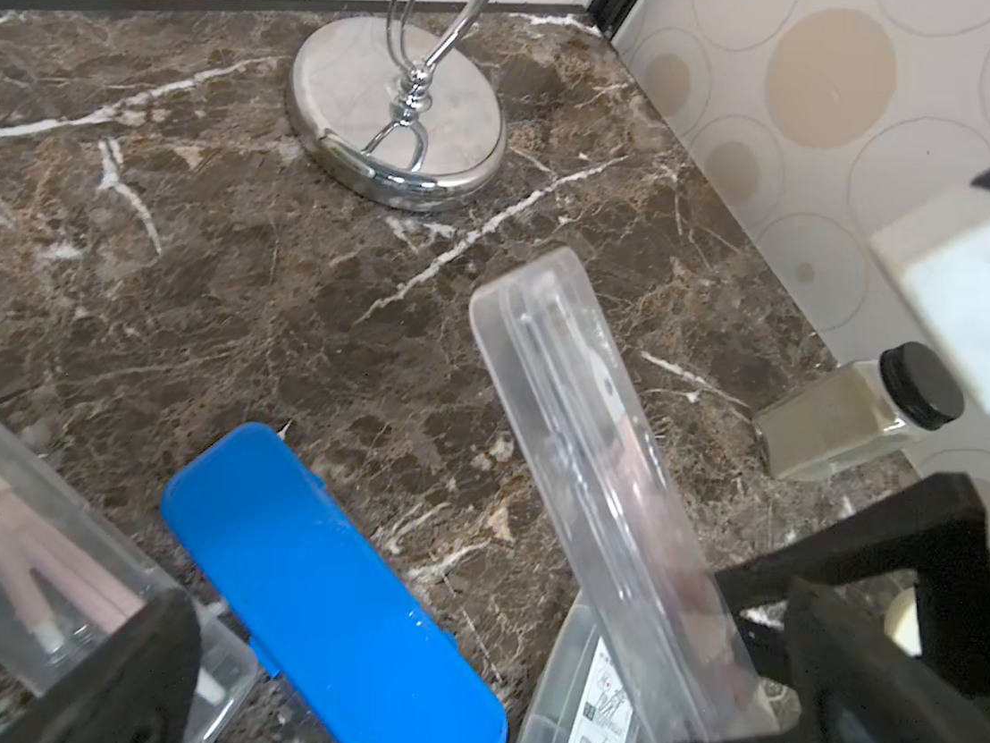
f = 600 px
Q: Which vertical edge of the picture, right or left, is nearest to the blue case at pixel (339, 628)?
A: Left
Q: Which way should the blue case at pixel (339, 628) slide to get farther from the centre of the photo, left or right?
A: Left
